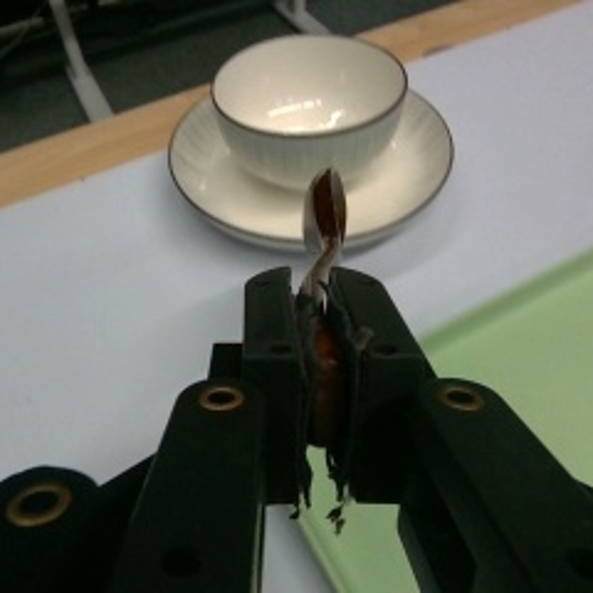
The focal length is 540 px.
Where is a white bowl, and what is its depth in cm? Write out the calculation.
Pixel: (307, 90)
Opposite edges: (218, 111), (401, 111)
Apparent size = 401 - 218 = 183 px
Physical size ≈ 11.1 cm
Depth = focal length · physical size / apparent size = 540 · 11.1 / 183 = 32.8 cm
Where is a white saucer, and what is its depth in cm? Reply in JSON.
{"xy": [253, 208], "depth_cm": 33.8}
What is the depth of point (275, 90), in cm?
35.0
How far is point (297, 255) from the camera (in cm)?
32.4
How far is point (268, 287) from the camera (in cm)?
10.5
